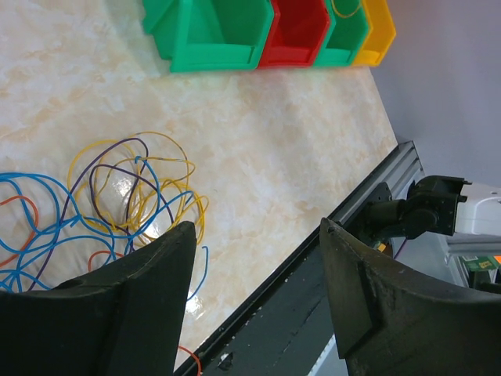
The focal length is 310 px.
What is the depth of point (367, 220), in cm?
51.7
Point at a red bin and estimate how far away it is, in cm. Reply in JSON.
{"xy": [301, 23], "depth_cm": 44.0}
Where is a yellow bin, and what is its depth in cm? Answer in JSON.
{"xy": [380, 38], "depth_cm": 59.7}
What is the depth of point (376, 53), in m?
0.588
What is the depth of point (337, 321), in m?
0.115
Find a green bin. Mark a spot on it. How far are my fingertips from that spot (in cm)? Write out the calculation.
Where the fingertips would meet: pixel (256, 227), depth ≈ 14.9 cm
Green bin: pixel (200, 34), depth ≈ 36.5 cm
Ahead = object depth − fingertip depth = 36.5 − 14.9 = 21.6 cm
Right of the fingertips ≈ -6.6 cm
Down from the fingertips ≈ -20.4 cm
Straight-line distance = √(ahead² + right² + down²) = √(21.6² + (-6.6)² + (-20.4)²) = 30.4 cm
